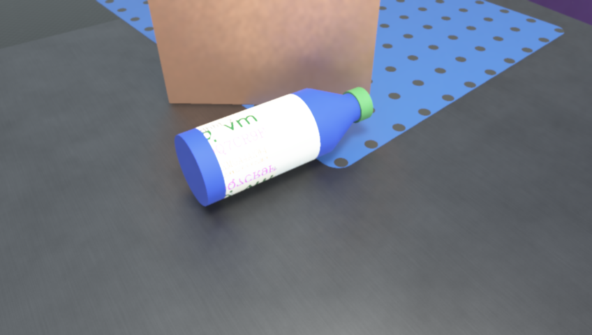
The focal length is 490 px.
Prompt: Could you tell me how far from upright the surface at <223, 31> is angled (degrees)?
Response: Around 0 deg

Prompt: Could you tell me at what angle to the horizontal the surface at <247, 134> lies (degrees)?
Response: Around 28 deg

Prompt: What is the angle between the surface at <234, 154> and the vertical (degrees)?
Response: Around 40 deg

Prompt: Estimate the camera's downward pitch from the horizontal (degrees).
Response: Around 41 deg

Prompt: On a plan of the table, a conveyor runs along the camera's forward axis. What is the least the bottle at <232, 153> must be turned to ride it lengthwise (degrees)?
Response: Around 57 deg

